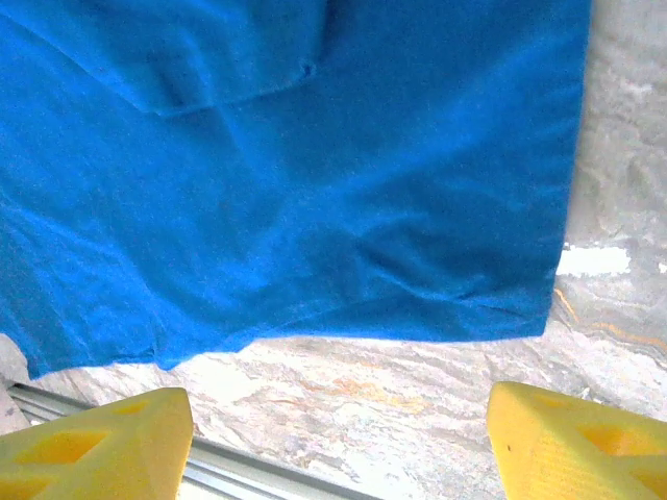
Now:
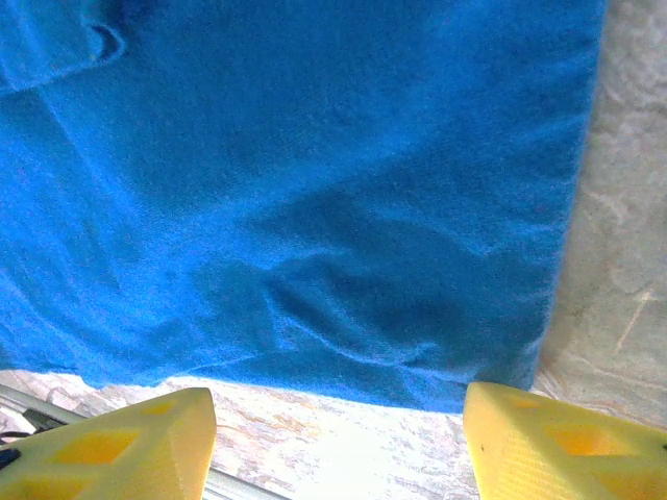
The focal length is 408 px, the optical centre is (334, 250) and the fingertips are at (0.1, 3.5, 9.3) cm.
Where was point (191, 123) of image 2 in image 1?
[333, 126]
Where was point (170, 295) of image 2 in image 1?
[276, 261]
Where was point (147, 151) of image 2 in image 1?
[300, 144]
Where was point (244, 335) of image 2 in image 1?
[334, 289]
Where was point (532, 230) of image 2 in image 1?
[549, 191]
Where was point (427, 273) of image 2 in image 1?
[478, 226]
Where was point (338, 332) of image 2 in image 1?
[413, 276]
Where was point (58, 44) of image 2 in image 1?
[266, 76]
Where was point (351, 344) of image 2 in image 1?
[423, 283]
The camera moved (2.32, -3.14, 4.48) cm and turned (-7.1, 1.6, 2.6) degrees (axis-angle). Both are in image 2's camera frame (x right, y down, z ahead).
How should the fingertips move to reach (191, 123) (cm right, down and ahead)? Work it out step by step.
Same point in image 1: (333, 126)
Lens distortion: small
Without the rotation = (333, 126) rotated by (7.1, -1.6, -2.6) degrees = (314, 69)
Shift in x = 314 - 191 = 123 px
Pixels from centre = 314 - 334 = -20 px
Depth = (focal length * move right - pixels from centre * move ahead) / shift = (408 * 2.32 - (-20) * 4.48) / 123 = (946.56 - (-89.6)) / 123 = 1036.16 / 123 = 8.4 cm
Right of the camera = (x - centre x) * depth / focal length = (191 - 334) * 8.4 / 408 = -2.9 cm
Down from the camera = (y - centre y) * depth / focal length = (123 - 250) * 8.4 / 408 = -2.6 cm
Offset = (right, down, depth) - fingertips = (-2.9, -2.6, 8.4) - (0.1, 3.5, 9.3) = (-3.0, -6.1, -0.9) cm
If I closed now, would that point be between the fingertips? no
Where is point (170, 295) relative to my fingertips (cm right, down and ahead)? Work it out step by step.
Same point in image 1: (276, 261)
Lens distortion: small
Without the rotation = (276, 261) rotated by (7.1, -1.6, -2.6) degrees = (263, 213)
Shift in x = 263 - 170 = 93 px
Pixels from centre = 263 - 334 = -71 px
Depth = (focal length * move right - pixels from centre * move ahead) / shift = (408 * 2.32 - (-71) * 4.48) / 93 = (946.56 - (-318.08)) / 93 = 1264.64 / 93 = 13.6 cm
Right of the camera = (x - centre x) * depth / focal length = (170 - 334) * 13.6 / 408 = -5.5 cm
Down from the camera = (y - centre y) * depth / focal length = (295 - 250) * 13.6 / 408 = 1.5 cm
Offset = (right, down, depth) - fingertips = (-5.5, 1.5, 13.6) - (0.1, 3.5, 9.3) = (-5.6, -2.0, 4.3) cm
If I closed now, would that point be between the fingertips? no
